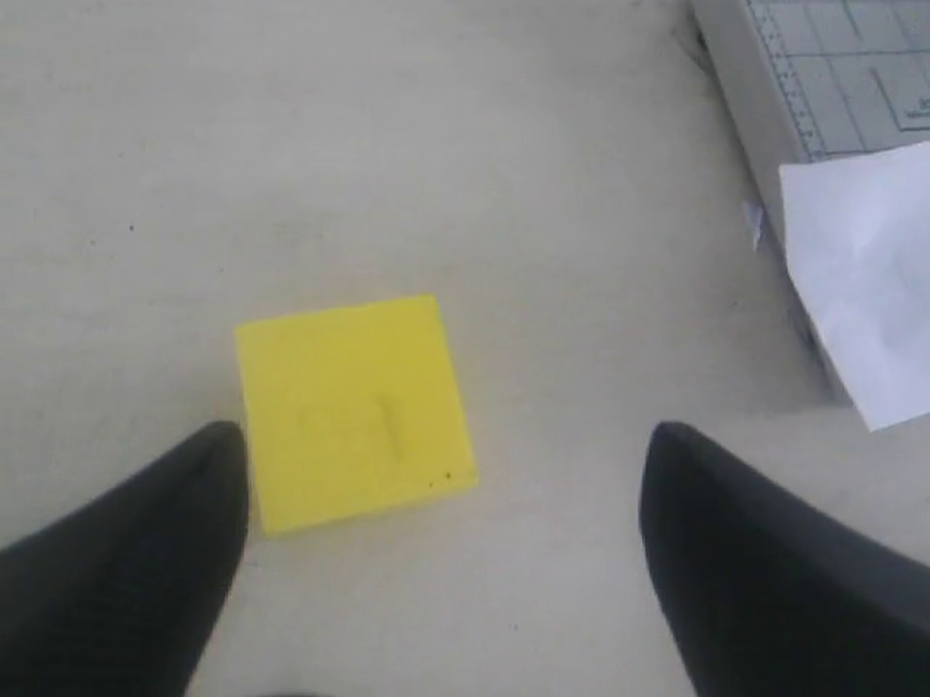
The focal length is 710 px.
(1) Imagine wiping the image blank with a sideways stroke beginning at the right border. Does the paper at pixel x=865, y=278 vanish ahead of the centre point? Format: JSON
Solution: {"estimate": "yes"}
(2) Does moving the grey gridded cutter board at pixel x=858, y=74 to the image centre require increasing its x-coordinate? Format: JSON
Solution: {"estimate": "no"}
